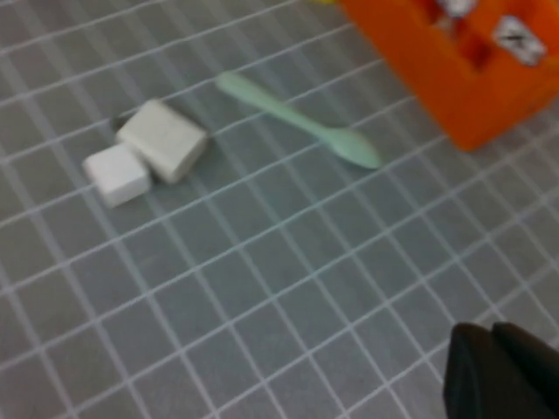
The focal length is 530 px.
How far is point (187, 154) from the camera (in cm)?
41.3
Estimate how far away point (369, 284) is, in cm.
40.8
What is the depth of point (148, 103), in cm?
42.5
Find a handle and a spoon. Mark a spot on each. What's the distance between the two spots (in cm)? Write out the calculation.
Handle: at (231, 83), depth ~ 47.9 cm
Spoon: at (350, 144), depth ~ 45.4 cm
Gap across the image ~ 11.9 cm
Depth gap = 47.9 - 45.4 = 2.5 cm
Straight-line distance = sqrt(gap across the image**2 + depth gap**2) = sqrt(11.9**2 + 2.5**2) = 12.2 cm
